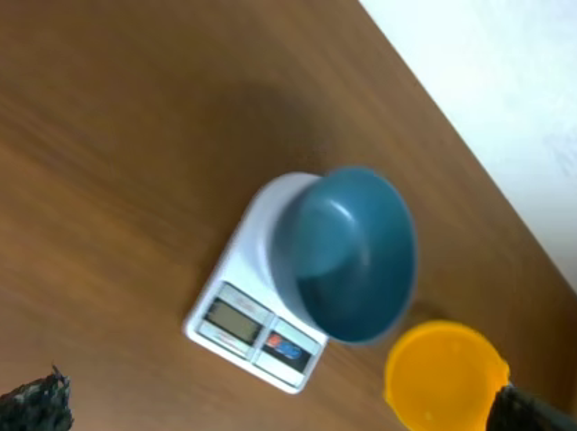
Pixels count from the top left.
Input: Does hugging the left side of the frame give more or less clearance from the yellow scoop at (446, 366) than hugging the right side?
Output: more
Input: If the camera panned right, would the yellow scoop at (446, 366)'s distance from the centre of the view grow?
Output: no
